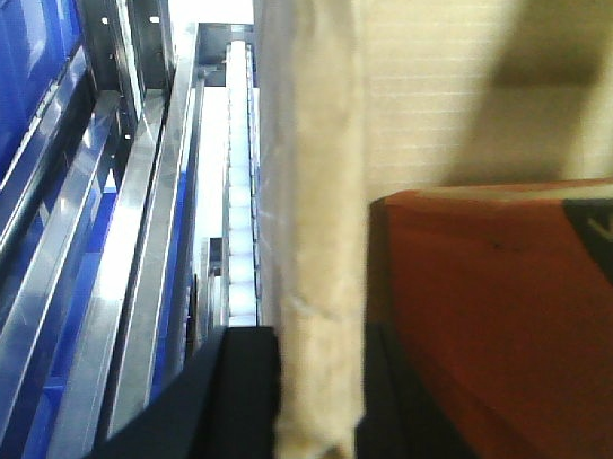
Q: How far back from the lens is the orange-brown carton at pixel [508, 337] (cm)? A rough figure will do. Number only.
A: 18
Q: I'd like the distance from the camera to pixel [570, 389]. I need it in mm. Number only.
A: 151
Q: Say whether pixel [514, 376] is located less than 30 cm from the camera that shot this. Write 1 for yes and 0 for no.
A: 1
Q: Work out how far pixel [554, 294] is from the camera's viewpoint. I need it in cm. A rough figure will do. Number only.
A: 15
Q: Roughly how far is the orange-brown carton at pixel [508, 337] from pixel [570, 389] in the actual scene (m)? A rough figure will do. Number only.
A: 0.03
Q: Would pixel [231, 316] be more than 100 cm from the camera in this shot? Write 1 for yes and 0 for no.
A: 0
